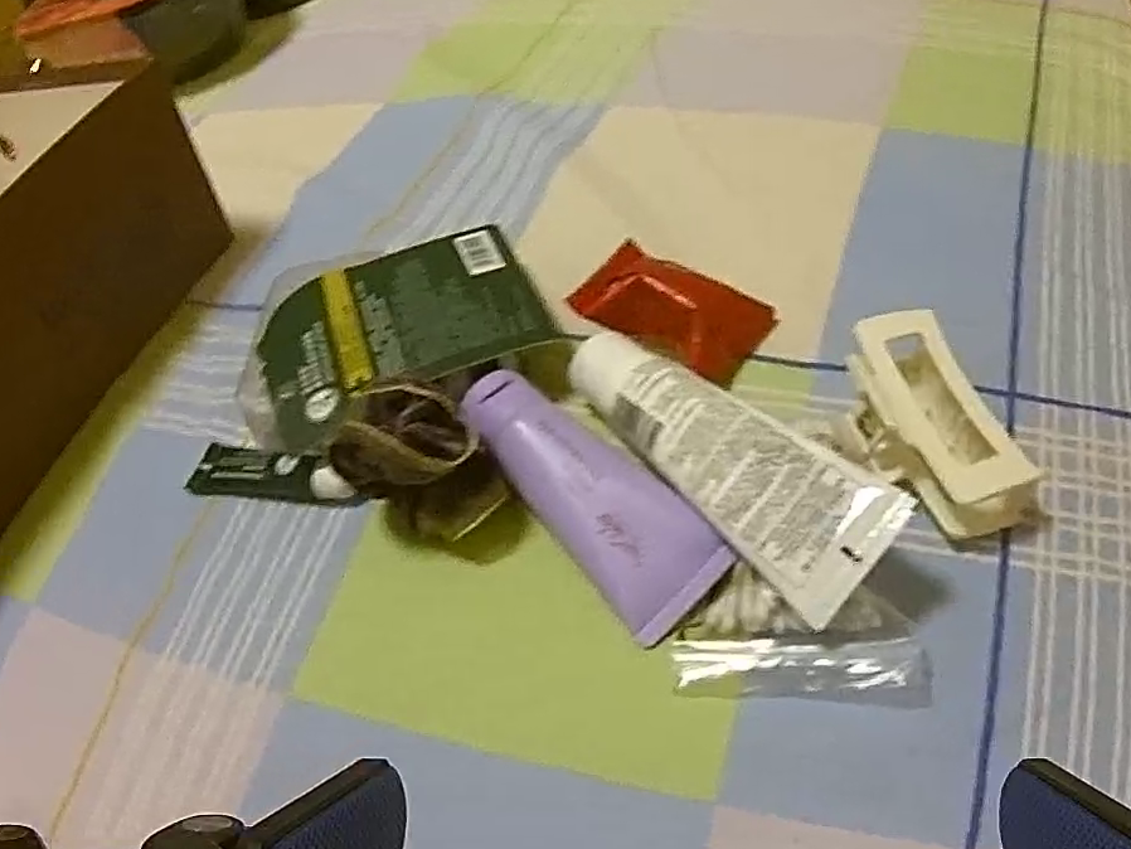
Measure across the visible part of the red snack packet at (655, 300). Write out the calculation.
True size: about 6.8 cm
Edges: (595, 271), (753, 349)
Size in the image = sqrt((753 - 595)^2 + (349 - 271)^2) = 176 px
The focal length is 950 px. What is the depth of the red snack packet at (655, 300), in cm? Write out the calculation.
Depth = focal length * true size / size in the image = 950 * 6.8 / 176 = 36.7 cm
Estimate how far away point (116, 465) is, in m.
0.36
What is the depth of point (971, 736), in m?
0.26
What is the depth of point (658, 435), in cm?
30.4
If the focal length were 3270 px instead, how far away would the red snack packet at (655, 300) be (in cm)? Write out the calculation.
Depth = focal length * true size / size in the image = 3270 * 6.8 / 176 = 126.3 cm
